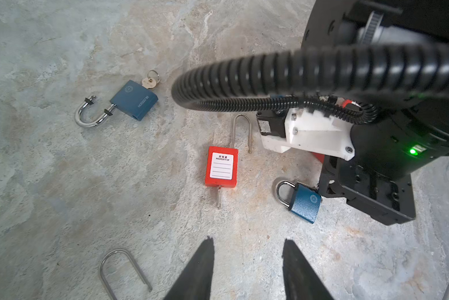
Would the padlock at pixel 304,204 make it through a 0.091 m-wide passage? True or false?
true
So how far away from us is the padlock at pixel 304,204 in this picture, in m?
0.253 m
